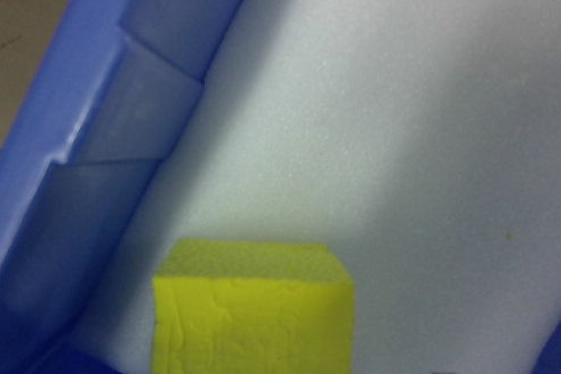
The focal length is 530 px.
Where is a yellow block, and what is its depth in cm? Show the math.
Pixel: (253, 363)
Endpoints: (154, 355), (350, 360)
Size in the image = sqrt((350 - 154)^2 + (360 - 355)^2) = 196 px
True size: about 5.7 cm
Depth = focal length * true size / size in the image = 530 * 5.7 / 196 = 15.4 cm
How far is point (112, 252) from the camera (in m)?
0.21
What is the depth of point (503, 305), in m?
0.21
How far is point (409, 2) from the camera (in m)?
0.20
